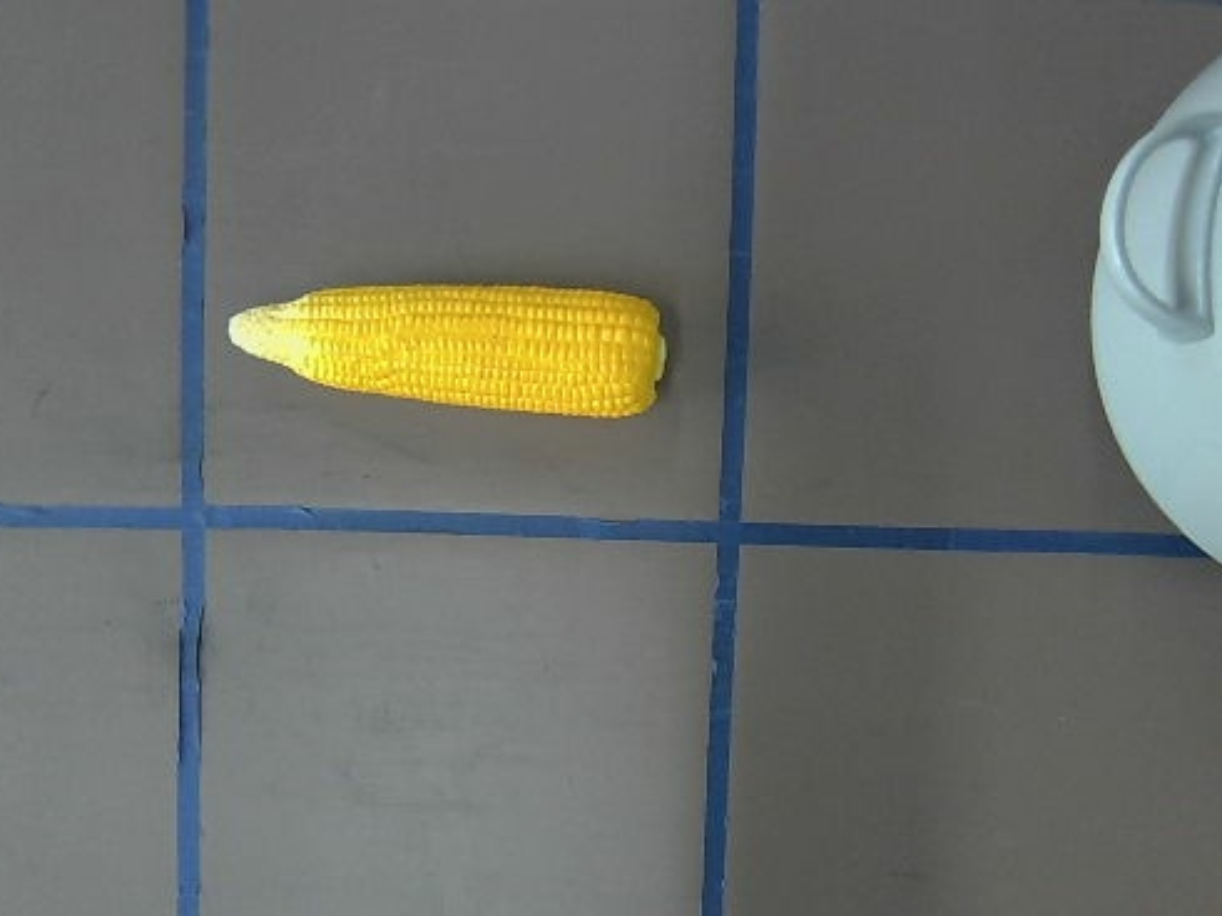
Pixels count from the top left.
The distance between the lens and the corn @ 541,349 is 18 in.
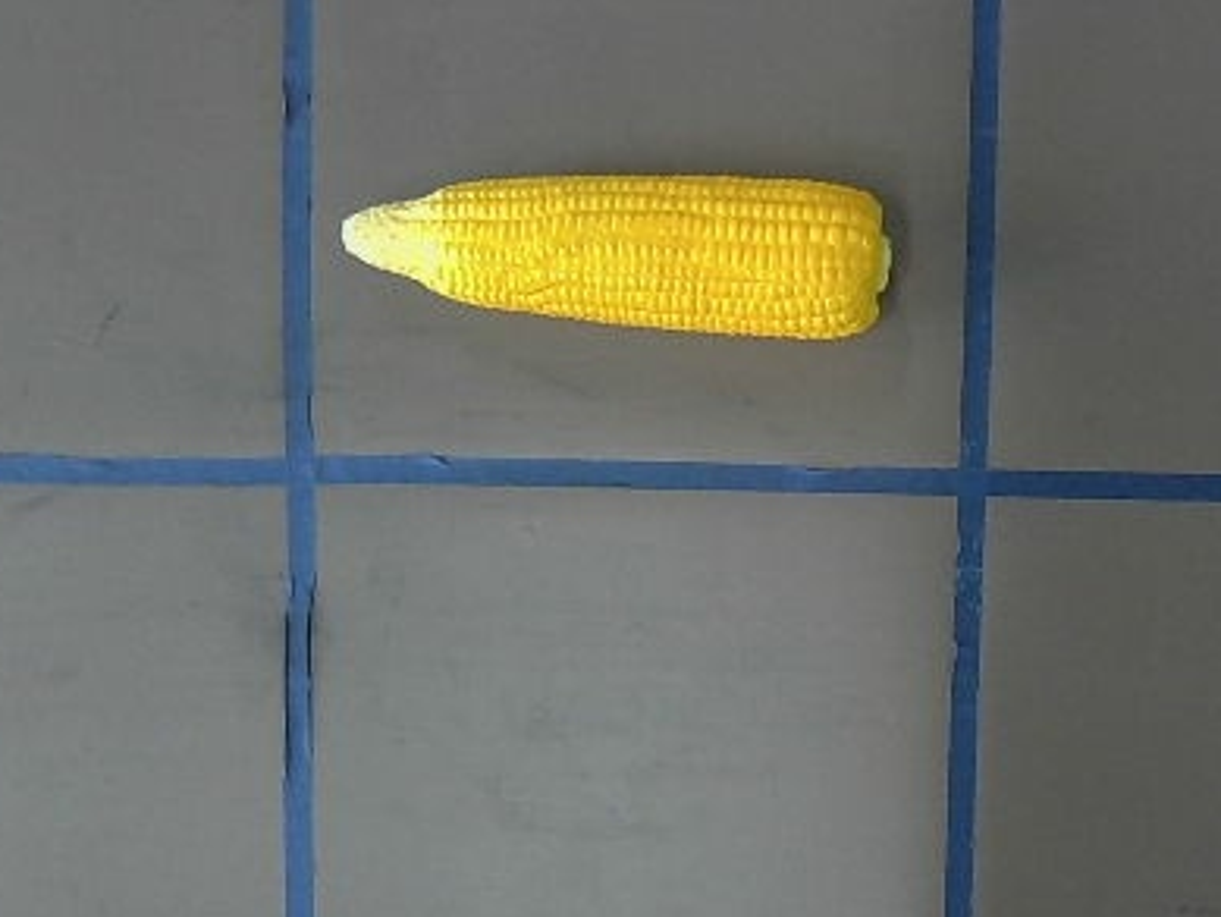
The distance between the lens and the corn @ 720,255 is 18 in.
